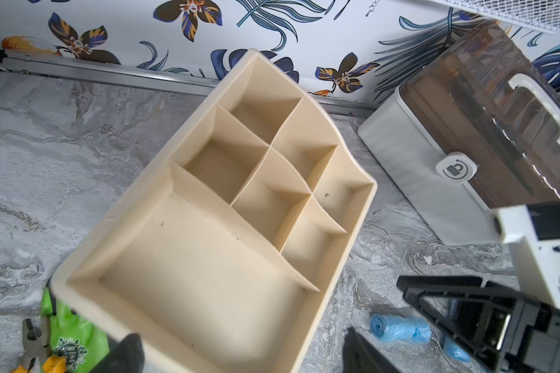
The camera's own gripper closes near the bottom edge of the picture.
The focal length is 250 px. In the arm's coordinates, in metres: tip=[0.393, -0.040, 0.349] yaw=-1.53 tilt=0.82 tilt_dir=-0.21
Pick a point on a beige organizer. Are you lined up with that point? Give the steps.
Beige organizer: at (209, 265)
Going straight down, the gripper lands at: (210, 321)
Error right in the picture ≈ -0.001 m
Error up in the picture ≈ 0.038 m
Picture right, in the arm's axes = (cos(yaw), sin(yaw)) = (cos(-1.53), sin(-1.53)) = (0.041, -0.999)
Picture up, in the arm's axes = (-sin(yaw), cos(yaw)) = (0.999, 0.041)
Move = error right × picture right + error up × picture up = -0.001 × (0.041, -0.999) + 0.038 × (0.999, 0.041) = (0.038, 0.003) m
Target = tip + move = (0.393, -0.040) + (0.038, 0.003) = (0.431, -0.037) m
Distance to move = √(0.038² + 0.003²) = 0.038 m
Lined up (within 0.02 m)? 0.038 ≥ 0.02, so no
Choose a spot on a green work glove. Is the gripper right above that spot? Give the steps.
Green work glove: at (77, 339)
Going straight down, the gripper lands at: (210, 321)
Error right in the picture ≈ -0.149 m
Error up in the picture ≈ -0.037 m
Picture right, in the arm's axes = (cos(yaw), sin(yaw)) = (cos(-1.53), sin(-1.53)) = (0.041, -0.999)
Picture up, in the arm's axes = (-sin(yaw), cos(yaw)) = (0.999, 0.041)
Move = error right × picture right + error up × picture up = -0.149 × (0.041, -0.999) + (-0.037) × (0.999, 0.041) = (-0.043, 0.147) m
Target = tip + move = (0.393, -0.040) + (-0.043, 0.147) = (0.350, 0.107) m
Distance to move = √((-0.043)² + 0.147²) = 0.153 m
Lined up (within 0.02 m)? 0.153 ≥ 0.02, so no
